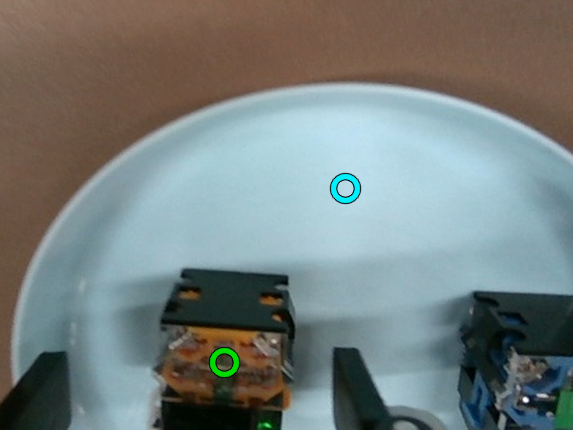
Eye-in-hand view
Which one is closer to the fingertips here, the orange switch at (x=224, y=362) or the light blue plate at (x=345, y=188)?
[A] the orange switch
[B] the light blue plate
[A]
